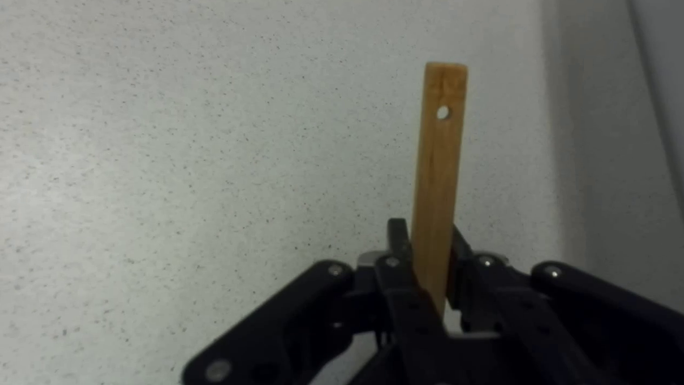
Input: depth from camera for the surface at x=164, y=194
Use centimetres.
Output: roughly 26.9 centimetres
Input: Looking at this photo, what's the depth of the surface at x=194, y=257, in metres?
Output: roughly 0.263 metres
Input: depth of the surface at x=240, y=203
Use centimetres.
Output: roughly 29.0 centimetres
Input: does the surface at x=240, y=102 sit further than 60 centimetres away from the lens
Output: no
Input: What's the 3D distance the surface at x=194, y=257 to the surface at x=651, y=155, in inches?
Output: roughly 19.5 inches
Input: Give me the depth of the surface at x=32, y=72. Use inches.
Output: roughly 10.2 inches
